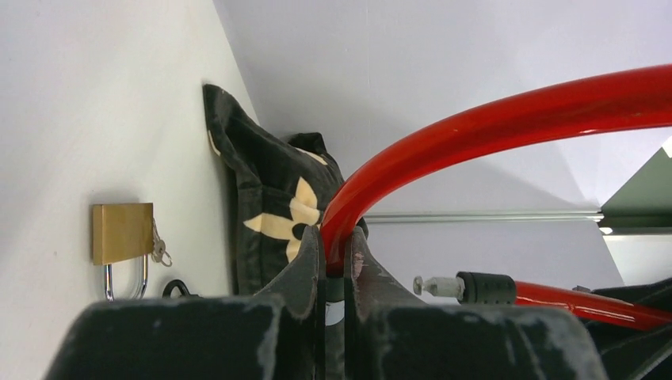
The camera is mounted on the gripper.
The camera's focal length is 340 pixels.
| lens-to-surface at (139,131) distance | 34.3 cm. |
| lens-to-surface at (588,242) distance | 100.1 cm. |
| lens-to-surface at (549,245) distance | 100.8 cm. |
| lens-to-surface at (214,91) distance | 49.0 cm. |
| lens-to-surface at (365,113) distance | 74.8 cm. |
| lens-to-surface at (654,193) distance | 128.5 cm. |
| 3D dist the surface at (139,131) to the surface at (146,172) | 4.3 cm. |
